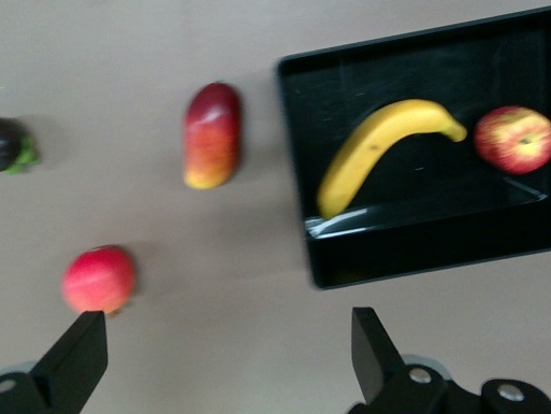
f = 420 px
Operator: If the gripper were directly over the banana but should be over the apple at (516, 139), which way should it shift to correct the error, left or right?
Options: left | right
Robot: right
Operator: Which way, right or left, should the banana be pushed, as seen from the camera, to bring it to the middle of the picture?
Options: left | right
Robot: left
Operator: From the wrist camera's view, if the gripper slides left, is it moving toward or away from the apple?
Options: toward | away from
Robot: away from
